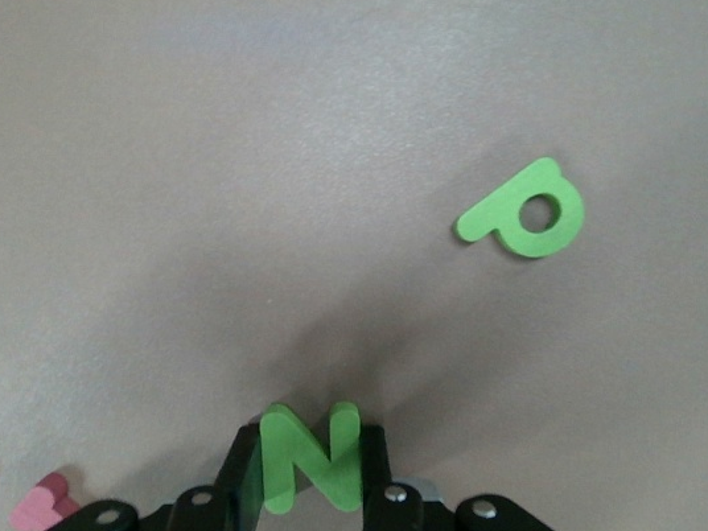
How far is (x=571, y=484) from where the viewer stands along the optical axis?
0.511 feet

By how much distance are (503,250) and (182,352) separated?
0.328ft

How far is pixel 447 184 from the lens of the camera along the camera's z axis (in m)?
0.15

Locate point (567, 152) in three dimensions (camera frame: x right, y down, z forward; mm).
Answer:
(60, -32, 145)

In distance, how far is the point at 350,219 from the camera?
5.84 inches

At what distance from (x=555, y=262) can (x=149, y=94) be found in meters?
0.13

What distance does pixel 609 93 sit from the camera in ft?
0.47

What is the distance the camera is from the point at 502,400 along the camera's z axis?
0.503 feet

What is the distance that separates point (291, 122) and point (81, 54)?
0.06 metres

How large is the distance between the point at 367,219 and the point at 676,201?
8.8 centimetres

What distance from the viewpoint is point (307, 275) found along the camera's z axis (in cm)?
15.0

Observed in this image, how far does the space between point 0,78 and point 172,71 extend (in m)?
0.05

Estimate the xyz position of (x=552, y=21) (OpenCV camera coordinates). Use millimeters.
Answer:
(55, -67, 141)

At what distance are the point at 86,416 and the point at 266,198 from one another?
0.290 feet

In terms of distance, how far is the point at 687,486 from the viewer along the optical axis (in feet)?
0.51

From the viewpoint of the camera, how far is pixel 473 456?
0.510 feet

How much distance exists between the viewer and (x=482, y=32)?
14.2 cm

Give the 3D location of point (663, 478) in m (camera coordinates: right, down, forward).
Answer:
(0.094, 0.065, 0.155)
